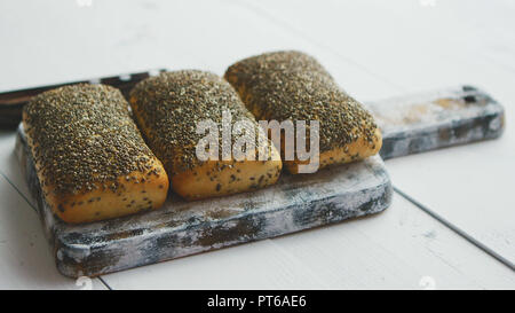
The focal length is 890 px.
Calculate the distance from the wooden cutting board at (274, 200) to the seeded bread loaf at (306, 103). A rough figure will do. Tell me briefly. Around 77 millimeters, point to point.
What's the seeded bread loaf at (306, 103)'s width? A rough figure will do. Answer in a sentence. I'd say 71 millimeters.
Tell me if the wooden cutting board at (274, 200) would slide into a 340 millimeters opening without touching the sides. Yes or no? yes
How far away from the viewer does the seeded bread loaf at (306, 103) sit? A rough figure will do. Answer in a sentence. The camera is 626 millimeters from the seeded bread loaf at (306, 103).
